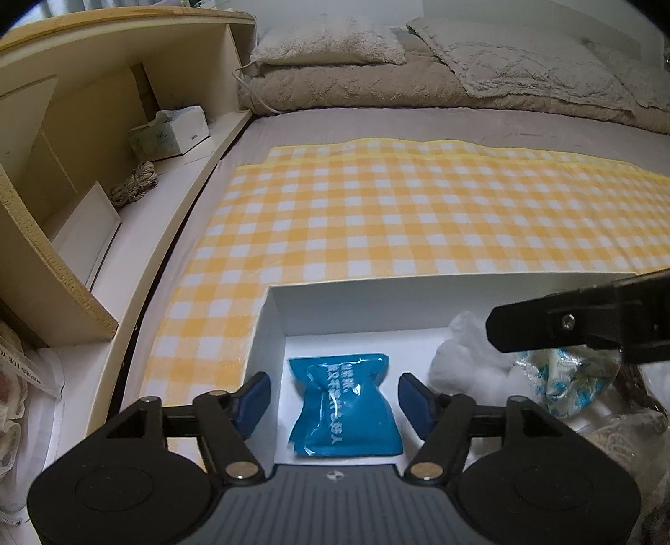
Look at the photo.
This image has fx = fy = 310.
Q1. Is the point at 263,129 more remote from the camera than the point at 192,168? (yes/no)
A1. yes

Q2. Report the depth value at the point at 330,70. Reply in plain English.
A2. Along the camera's viewing axis, the point at 330,70 is 585 millimetres out.

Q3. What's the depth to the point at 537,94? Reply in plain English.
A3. Looking through the camera, the point at 537,94 is about 551 millimetres away.

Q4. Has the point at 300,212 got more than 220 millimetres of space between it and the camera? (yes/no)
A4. yes

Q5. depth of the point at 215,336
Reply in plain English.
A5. Along the camera's viewing axis, the point at 215,336 is 232 millimetres out.

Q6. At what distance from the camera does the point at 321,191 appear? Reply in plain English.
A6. From the viewpoint of this photo, the point at 321,191 is 364 millimetres away.

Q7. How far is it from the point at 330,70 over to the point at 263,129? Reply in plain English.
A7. A straight line from the point at 330,70 to the point at 263,129 would be 231 millimetres long.

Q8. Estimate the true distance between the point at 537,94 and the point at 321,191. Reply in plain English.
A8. The distance from the point at 537,94 to the point at 321,191 is 717 millimetres.

